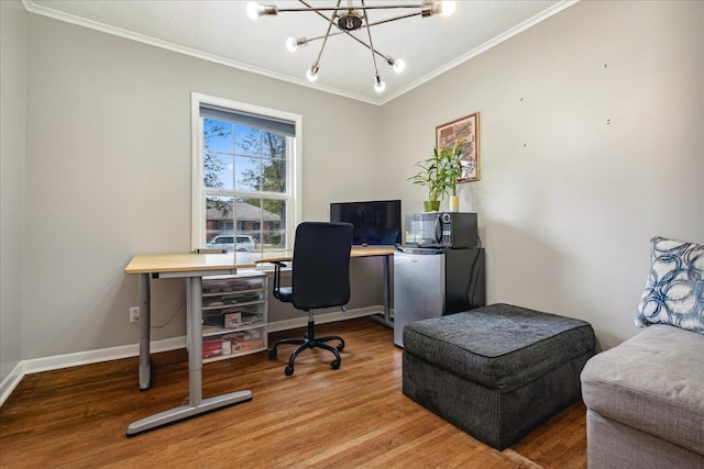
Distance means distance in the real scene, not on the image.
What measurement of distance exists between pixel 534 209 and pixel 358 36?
193cm

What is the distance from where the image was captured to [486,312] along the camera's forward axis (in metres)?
2.22

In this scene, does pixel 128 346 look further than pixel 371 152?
No

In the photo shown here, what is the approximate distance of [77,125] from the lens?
2.36m

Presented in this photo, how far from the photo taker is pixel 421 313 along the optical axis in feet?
8.20

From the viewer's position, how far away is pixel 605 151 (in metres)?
2.01

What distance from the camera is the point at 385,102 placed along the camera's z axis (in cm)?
384

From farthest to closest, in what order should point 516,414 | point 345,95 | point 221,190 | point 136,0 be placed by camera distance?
point 345,95 > point 221,190 > point 136,0 > point 516,414

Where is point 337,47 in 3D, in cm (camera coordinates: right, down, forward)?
(-13, -159, 272)

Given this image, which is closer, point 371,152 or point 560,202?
point 560,202

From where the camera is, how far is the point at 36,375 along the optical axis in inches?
85.8

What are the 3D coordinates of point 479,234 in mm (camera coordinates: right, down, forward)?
(1097, 0, 2762)

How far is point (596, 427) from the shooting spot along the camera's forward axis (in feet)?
3.95

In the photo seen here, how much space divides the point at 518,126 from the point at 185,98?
9.08 ft

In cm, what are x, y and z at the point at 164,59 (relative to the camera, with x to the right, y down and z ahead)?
(-157, -147, 268)

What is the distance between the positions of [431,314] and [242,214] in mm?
1971

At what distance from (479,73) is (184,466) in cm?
330

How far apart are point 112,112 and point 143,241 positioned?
1022mm

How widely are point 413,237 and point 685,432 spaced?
6.53 ft

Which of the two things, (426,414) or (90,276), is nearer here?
(426,414)

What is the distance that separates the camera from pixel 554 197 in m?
2.26

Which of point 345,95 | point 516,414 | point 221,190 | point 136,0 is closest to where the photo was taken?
point 516,414

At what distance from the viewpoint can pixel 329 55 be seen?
2855mm
